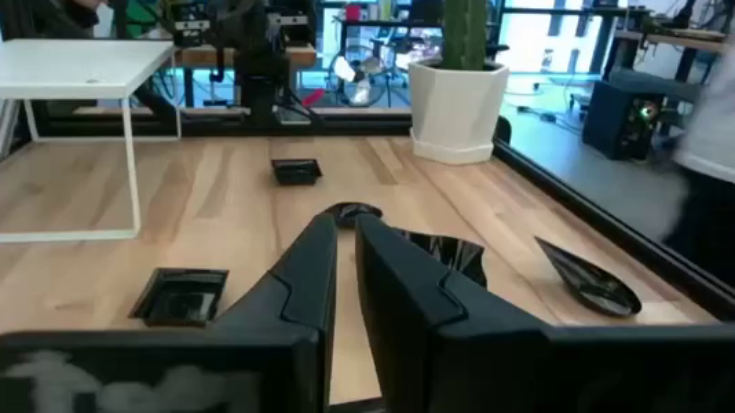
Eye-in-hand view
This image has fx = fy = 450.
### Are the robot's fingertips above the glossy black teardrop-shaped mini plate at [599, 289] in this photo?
yes

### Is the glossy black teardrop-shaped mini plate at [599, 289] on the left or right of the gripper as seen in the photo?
right

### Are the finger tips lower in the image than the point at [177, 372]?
no

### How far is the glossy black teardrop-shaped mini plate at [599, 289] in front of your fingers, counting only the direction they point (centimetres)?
approx. 22cm

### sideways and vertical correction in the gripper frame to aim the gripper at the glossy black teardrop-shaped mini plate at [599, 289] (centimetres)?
right by 23cm; down by 18cm

